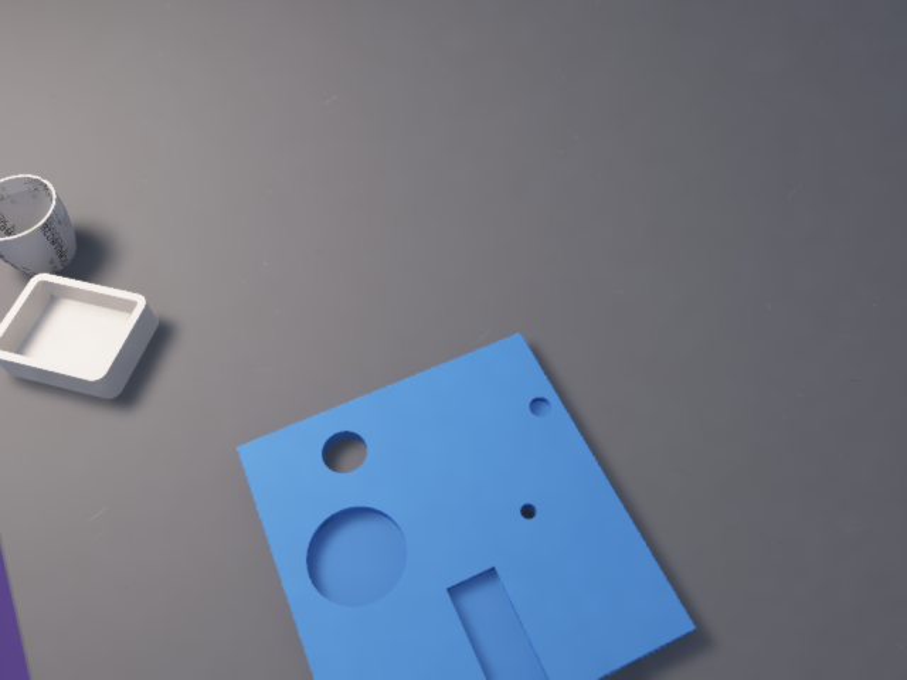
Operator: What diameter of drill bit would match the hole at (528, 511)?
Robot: ~0.3 in
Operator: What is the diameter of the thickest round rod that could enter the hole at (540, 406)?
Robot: ~0.4 in
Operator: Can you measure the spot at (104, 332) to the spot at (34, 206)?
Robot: ~3.9 in
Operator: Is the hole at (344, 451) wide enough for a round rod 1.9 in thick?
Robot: nope
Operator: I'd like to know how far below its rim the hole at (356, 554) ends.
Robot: ~0.3 in
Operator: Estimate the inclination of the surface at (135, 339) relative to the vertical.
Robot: ~1°
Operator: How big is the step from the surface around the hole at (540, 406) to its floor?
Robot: ~0.2 in
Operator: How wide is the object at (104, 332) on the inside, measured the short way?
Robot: ~1.8 in
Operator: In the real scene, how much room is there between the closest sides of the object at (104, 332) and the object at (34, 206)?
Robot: ~0.5 in
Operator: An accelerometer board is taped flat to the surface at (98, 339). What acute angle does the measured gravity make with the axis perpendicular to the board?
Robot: ~0°
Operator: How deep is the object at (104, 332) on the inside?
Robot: ~0.6 in
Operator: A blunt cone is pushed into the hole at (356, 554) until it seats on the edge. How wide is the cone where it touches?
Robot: ~1.8 in
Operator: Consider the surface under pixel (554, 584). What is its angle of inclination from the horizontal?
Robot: ~0°
